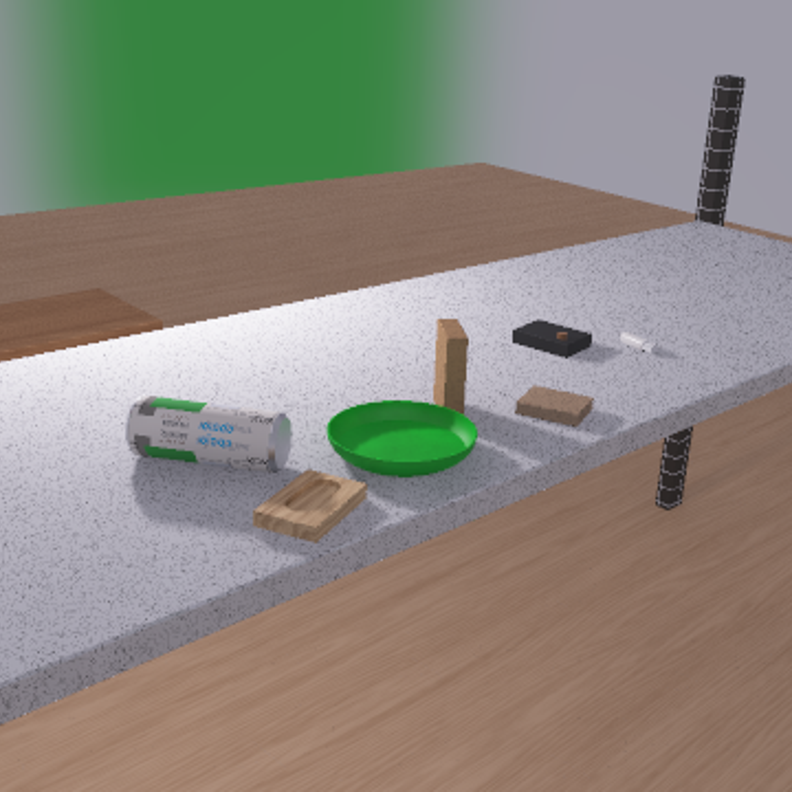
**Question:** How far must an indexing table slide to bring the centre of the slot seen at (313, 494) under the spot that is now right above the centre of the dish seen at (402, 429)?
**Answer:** Roughly 14cm

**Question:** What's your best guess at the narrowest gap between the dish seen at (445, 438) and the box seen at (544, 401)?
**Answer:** Roughly 8cm

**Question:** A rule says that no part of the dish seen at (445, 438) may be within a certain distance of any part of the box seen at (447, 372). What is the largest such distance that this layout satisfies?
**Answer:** Roughly 1cm

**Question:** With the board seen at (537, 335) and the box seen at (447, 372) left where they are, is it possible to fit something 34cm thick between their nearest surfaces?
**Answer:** No

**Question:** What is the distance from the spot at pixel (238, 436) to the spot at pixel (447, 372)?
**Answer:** Roughly 22cm

